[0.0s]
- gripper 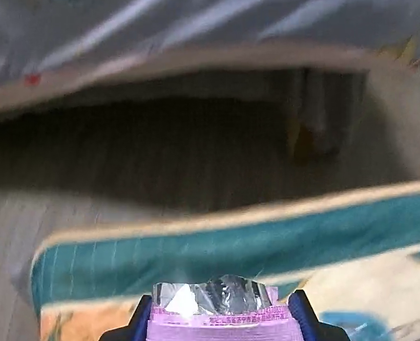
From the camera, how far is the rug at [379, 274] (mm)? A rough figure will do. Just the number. 224
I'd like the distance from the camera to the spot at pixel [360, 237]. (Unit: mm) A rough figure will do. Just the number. 244
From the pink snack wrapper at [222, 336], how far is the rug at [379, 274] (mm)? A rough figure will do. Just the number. 201
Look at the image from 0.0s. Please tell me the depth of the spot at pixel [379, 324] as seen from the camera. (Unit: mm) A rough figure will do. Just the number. 193
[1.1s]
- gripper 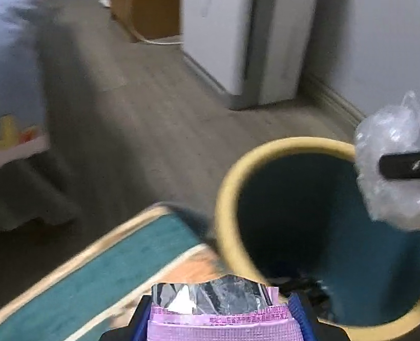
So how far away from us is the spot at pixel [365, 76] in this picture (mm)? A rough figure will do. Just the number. 746
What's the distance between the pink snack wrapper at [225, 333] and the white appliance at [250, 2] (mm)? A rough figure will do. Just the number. 746
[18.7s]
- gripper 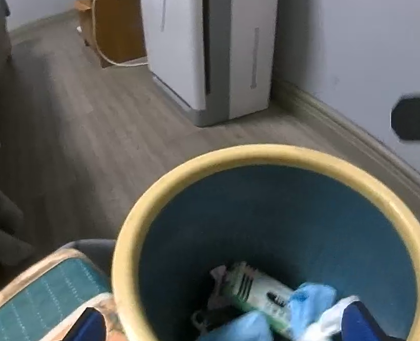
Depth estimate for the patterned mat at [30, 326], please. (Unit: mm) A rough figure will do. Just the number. 201
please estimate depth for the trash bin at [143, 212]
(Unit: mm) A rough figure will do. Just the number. 252
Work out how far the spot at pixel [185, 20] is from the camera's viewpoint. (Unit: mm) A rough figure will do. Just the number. 667
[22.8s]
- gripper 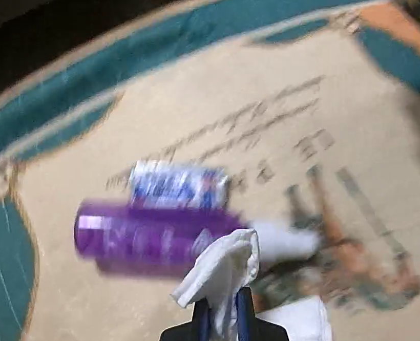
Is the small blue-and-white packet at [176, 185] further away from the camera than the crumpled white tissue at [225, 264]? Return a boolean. True
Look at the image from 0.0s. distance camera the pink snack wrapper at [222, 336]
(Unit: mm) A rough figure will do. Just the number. 82
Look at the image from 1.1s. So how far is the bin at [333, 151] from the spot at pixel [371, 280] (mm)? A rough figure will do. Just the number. 206
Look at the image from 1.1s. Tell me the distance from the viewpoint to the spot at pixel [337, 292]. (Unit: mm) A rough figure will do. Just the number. 470
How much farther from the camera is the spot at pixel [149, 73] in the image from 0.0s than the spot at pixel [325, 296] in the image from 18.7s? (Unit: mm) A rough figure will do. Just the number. 74
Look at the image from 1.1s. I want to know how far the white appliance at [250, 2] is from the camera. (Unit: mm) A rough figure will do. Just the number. 671
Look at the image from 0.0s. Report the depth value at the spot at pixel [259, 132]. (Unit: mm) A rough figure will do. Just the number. 670
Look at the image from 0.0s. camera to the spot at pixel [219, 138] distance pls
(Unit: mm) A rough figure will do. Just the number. 657
